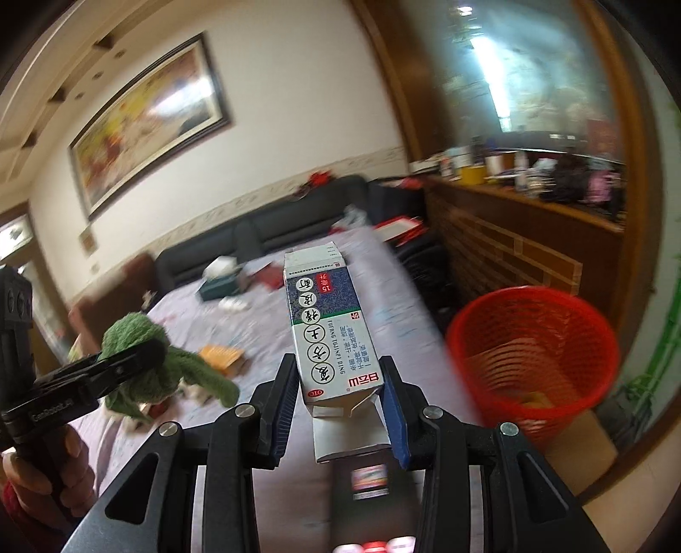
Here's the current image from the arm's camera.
Operator: Someone sees this photo reflected in a mirror. Which half, right or left, should they look at to find the part of the red basket at (540, 327)?
Robot: left
Operator: Where should a robot be, left or right of the red basket at (540, 327), to push it away from the side edge of the picture it's nearest?
Robot: right
